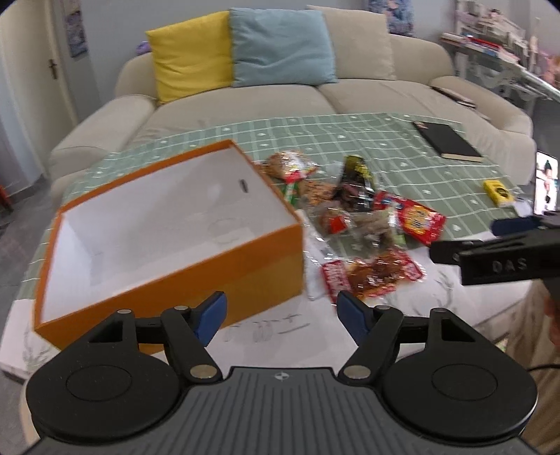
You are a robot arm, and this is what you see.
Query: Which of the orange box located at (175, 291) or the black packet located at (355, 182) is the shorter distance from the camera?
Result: the orange box
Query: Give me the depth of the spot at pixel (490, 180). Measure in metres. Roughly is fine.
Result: 0.43 metres
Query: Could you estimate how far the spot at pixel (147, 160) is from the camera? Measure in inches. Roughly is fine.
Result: 24 inches
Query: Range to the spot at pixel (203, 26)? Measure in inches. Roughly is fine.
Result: 33 inches
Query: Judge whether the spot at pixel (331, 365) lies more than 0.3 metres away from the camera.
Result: no
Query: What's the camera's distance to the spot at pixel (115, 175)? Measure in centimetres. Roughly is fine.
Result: 56 centimetres
